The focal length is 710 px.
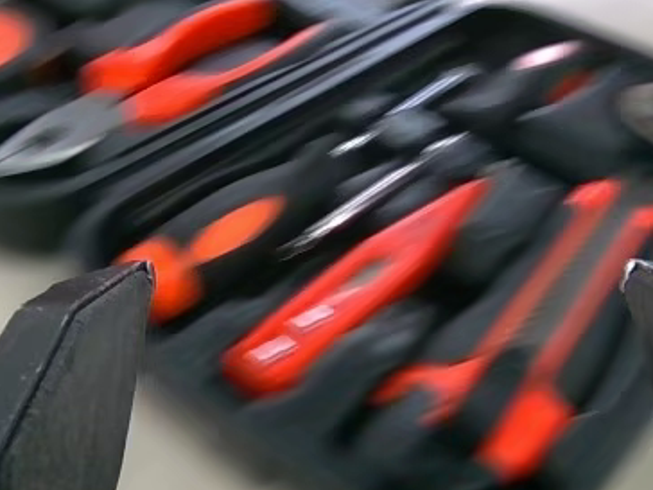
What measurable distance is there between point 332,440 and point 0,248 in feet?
0.355

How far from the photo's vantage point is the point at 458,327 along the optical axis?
18.4cm

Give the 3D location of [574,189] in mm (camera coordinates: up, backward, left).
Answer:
(19, -243, -86)

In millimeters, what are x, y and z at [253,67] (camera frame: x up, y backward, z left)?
(63, -253, 26)

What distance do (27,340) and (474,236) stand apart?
15.4 centimetres

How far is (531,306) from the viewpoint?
0.191m

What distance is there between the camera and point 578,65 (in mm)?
288

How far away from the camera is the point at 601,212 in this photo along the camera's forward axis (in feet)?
0.734

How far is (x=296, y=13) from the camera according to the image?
29.5 centimetres

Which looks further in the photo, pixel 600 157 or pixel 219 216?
pixel 600 157

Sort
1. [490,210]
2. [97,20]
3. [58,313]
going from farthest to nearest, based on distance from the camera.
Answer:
[97,20] → [490,210] → [58,313]

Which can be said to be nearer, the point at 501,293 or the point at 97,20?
the point at 501,293

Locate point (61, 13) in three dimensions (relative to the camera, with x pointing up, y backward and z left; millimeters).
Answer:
(91, -277, 103)

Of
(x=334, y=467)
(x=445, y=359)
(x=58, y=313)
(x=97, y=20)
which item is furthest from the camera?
(x=97, y=20)

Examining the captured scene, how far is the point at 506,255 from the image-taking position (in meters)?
0.206

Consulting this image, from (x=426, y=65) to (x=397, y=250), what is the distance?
4.57 inches

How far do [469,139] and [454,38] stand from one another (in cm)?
7.6

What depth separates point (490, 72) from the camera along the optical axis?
11.31 inches

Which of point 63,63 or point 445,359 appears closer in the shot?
point 445,359

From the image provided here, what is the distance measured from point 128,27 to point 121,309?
8.26 inches

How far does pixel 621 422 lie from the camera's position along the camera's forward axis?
15.8 cm

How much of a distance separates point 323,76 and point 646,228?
12.2 cm

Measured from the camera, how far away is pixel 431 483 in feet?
0.487
